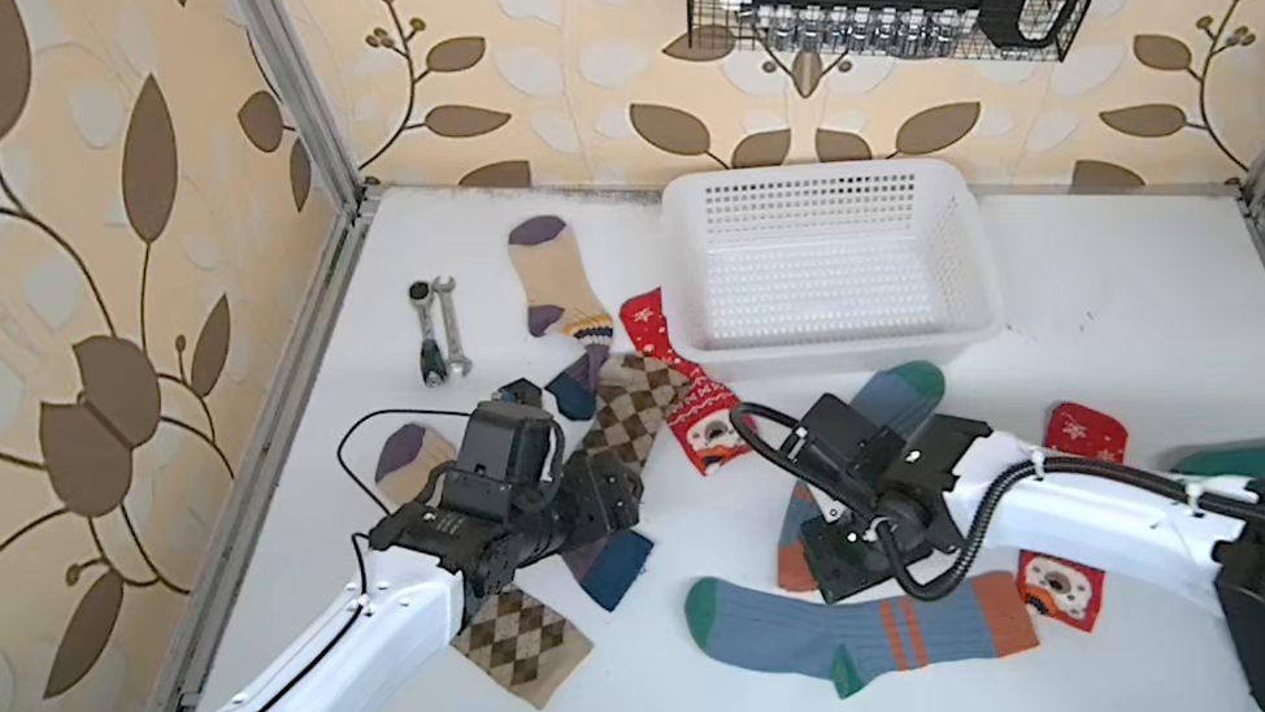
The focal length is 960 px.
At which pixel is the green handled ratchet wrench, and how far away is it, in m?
(434, 365), 1.049 m
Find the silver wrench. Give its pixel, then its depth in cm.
(443, 287), 113.0 cm
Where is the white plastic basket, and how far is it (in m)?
(769, 270), 1.152 m
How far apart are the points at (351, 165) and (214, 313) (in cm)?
31.8
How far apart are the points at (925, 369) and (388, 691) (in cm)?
64.5
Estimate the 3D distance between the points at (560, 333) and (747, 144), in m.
0.34
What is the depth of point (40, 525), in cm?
74.4
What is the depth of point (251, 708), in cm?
46.8
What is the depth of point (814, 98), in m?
1.16
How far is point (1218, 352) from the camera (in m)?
1.08
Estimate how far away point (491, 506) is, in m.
0.67
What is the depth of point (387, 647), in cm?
52.8
